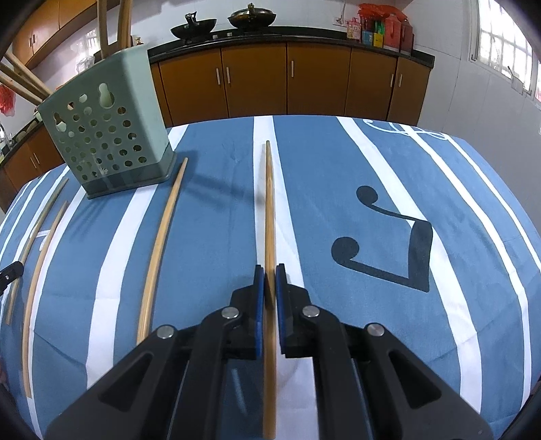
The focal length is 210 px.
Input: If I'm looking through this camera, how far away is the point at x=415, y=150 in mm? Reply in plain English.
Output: 244 mm, roughly.
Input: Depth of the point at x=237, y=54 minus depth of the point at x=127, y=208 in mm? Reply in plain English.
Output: 727 mm behind.
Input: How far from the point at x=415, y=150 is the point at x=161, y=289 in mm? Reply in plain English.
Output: They're about 349 mm apart.
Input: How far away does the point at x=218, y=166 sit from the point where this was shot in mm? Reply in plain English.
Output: Estimated at 210 mm.
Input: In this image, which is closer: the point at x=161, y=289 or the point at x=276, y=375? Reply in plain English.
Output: Looks like the point at x=276, y=375.
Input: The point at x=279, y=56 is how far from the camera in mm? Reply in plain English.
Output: It's about 937 mm away.
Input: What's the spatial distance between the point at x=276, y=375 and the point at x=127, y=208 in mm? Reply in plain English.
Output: Around 195 mm, point to point.
